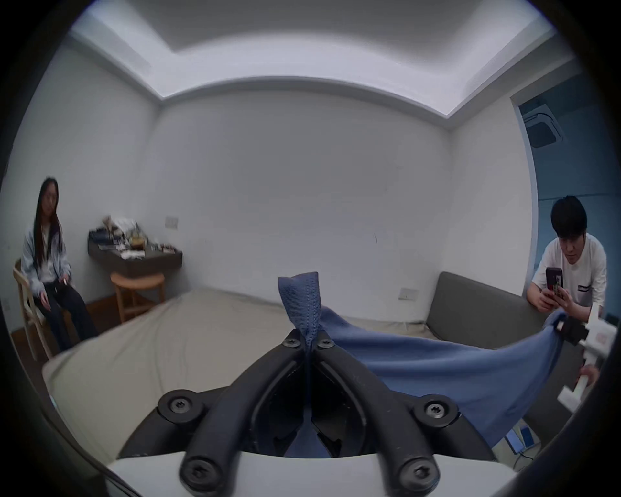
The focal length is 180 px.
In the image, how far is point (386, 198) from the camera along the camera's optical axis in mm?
1335

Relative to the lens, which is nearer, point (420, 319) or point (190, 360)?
point (190, 360)

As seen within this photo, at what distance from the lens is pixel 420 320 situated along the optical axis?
1.381 metres

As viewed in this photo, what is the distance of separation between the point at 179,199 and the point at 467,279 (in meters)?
2.477

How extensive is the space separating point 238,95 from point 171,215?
1355mm

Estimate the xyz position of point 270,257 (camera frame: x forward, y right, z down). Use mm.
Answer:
(1403, -314, 64)

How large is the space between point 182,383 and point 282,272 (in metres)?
1.037

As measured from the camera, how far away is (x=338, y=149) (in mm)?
1324

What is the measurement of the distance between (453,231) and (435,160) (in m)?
0.662

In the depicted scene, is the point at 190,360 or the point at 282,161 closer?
the point at 190,360

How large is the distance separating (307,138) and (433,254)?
142.6cm

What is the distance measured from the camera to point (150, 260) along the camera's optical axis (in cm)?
104.6

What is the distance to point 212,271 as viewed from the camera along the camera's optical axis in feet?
4.702

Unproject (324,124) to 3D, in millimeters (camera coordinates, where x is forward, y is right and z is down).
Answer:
(1311, 113, -1048)

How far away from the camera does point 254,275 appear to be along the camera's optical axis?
141.8cm

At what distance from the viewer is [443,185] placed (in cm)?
129.4

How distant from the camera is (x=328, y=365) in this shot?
0.072m

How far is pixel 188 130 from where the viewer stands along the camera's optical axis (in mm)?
1347

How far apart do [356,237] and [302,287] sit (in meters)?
1.291

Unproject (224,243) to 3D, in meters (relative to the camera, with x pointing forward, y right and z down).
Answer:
(1.412, -0.710, -0.047)
